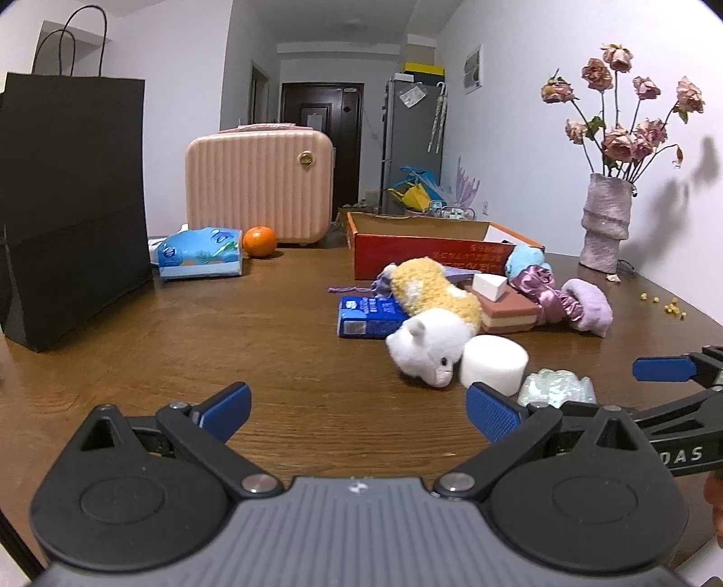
<question>Let me know the depth of the surface at [534, 488].</question>
<answer>0.052 meters</answer>
<question>How far is the surface at [550, 315] from where the picture was taken?</question>
<answer>0.369 meters</answer>
<question>Judging by depth only, is the surface at [191, 261] nearer to the viewer than the surface at [503, 131]?</question>
<answer>yes</answer>
<question>distance camera the surface at [457, 179]</question>
<answer>2.573 meters</answer>
<question>the surface at [238, 262] further than 0.73 meters from cam</question>
<answer>no</answer>
